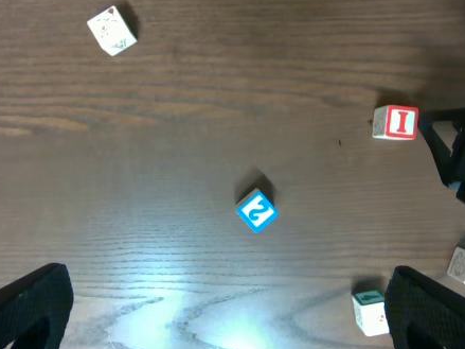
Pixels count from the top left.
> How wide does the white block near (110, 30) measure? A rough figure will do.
3 cm
